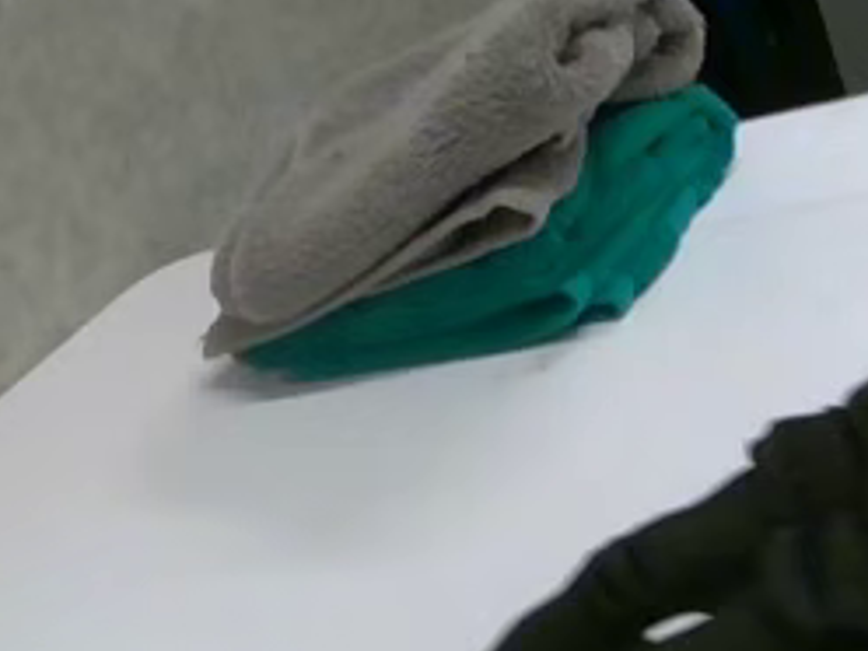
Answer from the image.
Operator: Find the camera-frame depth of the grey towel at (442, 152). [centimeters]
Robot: 52.9
